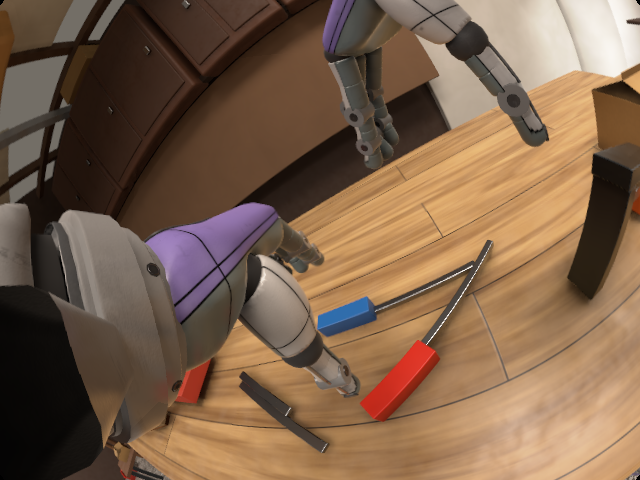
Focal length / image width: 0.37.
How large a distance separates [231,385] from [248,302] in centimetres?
50.3

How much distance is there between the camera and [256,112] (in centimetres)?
152.2

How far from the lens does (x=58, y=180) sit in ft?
5.17

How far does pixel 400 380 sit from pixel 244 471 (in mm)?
318

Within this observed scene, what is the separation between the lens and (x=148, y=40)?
94.4 cm

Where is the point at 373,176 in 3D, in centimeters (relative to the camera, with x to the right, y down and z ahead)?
(18.4, -21.8, 78.8)

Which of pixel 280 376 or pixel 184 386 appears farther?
pixel 184 386

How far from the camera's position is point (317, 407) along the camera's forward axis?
0.30 meters

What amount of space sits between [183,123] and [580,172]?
2.22m

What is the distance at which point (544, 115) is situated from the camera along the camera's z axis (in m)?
0.40

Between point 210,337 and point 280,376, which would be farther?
point 280,376

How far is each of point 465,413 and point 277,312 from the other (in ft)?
0.86

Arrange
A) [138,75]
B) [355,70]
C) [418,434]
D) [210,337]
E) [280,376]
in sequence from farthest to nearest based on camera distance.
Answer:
[138,75] > [280,376] > [418,434] > [355,70] > [210,337]

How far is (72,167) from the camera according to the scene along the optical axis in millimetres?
1497

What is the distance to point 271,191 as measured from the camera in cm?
216.6

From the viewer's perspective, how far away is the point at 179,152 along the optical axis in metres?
1.70

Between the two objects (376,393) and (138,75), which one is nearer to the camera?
(376,393)

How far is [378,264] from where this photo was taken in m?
0.47

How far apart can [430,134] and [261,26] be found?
5.053 feet

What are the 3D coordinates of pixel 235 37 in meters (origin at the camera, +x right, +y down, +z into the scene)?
(-0.518, -1.241, 1.029)

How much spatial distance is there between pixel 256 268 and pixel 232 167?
192.0cm

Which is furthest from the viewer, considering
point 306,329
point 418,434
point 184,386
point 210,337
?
point 184,386

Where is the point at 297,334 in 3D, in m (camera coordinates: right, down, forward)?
(-0.009, 0.039, 0.094)
